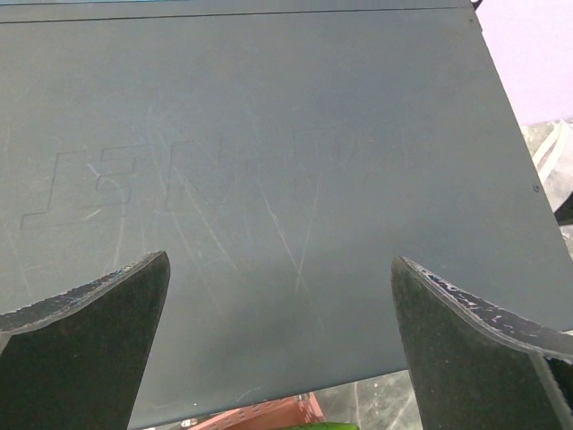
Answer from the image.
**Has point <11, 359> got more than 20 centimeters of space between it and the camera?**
No.

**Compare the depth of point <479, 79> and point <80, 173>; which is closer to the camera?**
Point <80, 173>.

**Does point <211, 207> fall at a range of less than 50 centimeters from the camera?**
Yes.

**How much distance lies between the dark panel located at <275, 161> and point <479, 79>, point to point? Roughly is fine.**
18 centimeters.

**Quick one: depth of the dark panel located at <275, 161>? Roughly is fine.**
26 centimeters.

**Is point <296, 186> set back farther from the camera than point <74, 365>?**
Yes.

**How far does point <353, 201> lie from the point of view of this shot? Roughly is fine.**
26 centimeters.

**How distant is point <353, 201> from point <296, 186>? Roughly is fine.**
4 centimeters.

